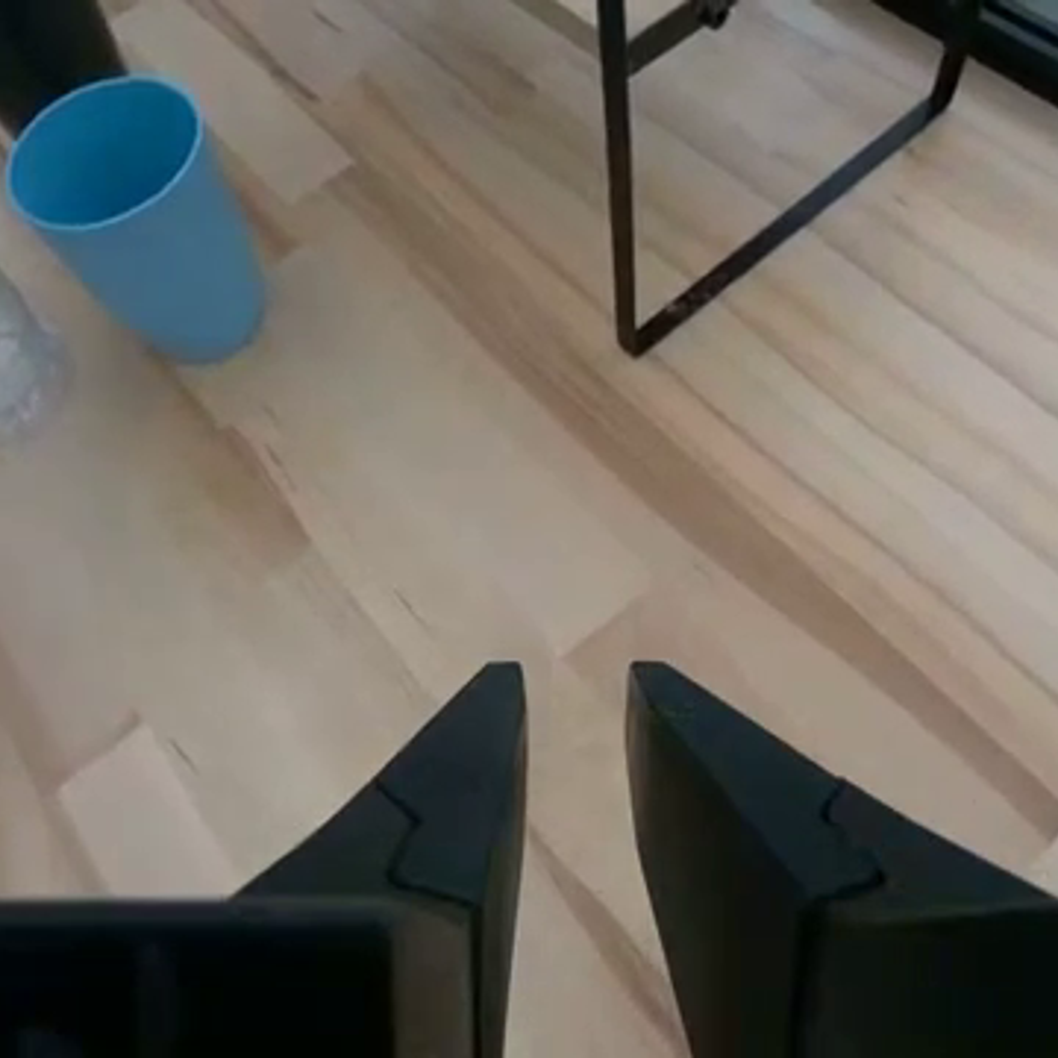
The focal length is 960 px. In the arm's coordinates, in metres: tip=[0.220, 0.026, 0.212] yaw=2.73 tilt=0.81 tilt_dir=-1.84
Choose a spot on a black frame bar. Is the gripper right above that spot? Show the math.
Black frame bar: pixel (627, 54)
Spot straight below the gripper: (640, 890)
Offset right in the picture ≈ 0.013 m
Offset up in the picture ≈ 0.221 m
Picture right, in the arm's axes = (cos(yaw), sin(yaw)) = (cos(2.73), sin(2.73)) = (-0.916, 0.400)
Picture up, in the arm's axes = (-sin(yaw), cos(yaw)) = (-0.400, -0.916)
Move = offset right * picture right + offset up * picture up = 0.013 * (-0.916, 0.400) + 0.221 * (-0.400, -0.916) = (-0.100, -0.197) m
Goal = tip + move = (0.220, 0.026) + (-0.100, -0.197) = (0.120, -0.171) m
Distance to move = sqrt((-0.100)^2 + (-0.197)^2) = 0.221 m
Lined up (within 0.02 m)? 0.221 >= 0.02, so no
